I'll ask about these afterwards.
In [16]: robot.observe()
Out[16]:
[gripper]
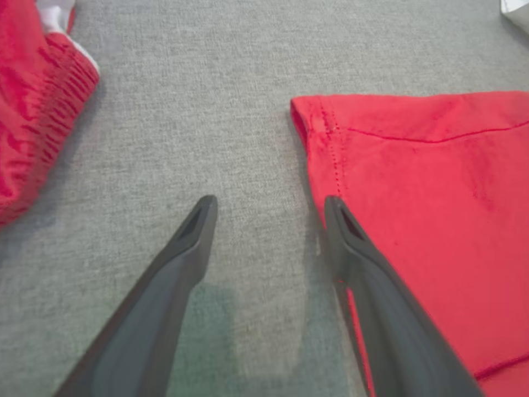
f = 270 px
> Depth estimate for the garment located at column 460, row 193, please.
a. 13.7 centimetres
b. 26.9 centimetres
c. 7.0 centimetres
a
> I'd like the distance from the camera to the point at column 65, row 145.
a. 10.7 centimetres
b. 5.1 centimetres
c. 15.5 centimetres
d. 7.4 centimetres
a
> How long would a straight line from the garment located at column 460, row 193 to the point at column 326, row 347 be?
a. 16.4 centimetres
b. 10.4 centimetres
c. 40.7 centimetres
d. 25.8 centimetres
b
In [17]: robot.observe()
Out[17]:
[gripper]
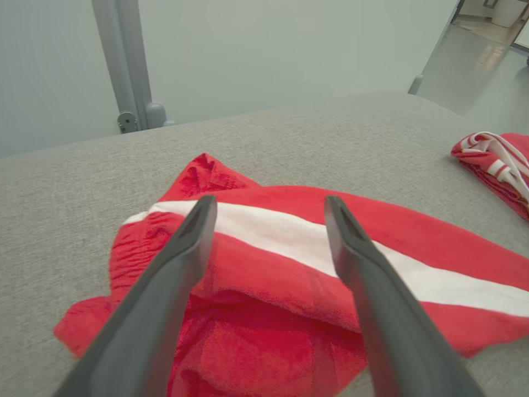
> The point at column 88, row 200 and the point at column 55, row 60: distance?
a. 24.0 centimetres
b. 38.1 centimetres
b
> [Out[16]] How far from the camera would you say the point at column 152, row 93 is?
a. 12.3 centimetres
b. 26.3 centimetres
a
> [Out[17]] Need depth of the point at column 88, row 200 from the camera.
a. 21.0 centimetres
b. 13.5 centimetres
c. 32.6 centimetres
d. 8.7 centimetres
a
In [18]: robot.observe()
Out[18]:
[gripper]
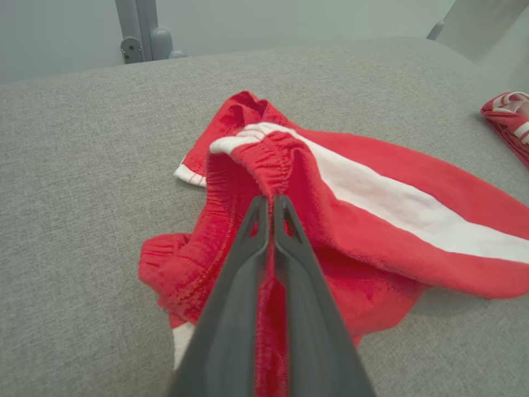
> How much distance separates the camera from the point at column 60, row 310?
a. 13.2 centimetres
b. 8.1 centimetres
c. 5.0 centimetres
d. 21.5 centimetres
a
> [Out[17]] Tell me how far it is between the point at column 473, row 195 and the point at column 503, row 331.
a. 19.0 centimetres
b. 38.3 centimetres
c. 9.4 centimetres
a
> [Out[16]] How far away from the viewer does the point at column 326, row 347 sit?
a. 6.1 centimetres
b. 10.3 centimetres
b
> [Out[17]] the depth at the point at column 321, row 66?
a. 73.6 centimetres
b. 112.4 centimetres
a
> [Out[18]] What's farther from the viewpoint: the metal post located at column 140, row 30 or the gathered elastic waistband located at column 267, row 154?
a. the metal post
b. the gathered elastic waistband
a
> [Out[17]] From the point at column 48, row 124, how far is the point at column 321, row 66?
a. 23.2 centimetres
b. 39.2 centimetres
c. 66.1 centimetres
c
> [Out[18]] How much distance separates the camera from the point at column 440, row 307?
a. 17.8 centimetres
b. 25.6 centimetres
a
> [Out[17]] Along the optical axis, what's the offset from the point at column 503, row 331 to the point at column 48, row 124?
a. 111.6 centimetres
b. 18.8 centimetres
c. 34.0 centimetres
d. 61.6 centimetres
c
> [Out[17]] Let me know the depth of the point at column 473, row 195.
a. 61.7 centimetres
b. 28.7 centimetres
b
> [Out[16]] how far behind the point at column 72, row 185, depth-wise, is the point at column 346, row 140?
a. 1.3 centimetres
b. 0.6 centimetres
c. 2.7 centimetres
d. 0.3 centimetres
c
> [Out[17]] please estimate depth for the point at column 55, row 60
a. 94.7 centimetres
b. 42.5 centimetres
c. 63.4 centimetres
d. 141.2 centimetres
b
